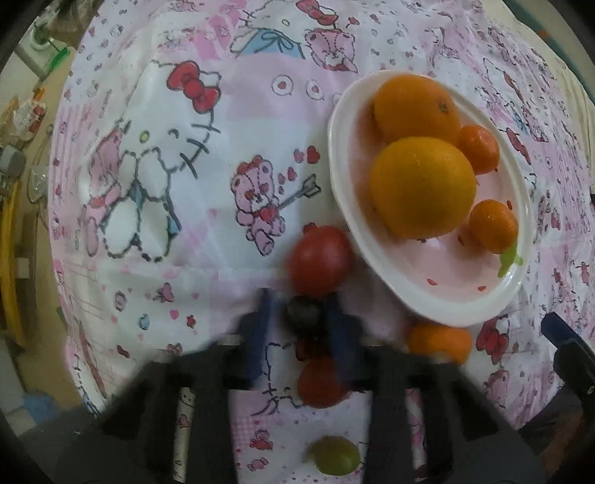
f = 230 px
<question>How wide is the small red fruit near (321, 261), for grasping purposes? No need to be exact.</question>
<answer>38 mm.</answer>
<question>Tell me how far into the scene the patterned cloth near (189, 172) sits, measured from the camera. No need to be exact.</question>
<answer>110 mm.</answer>
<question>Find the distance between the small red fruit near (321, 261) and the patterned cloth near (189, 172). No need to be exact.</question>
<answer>84 mm.</answer>
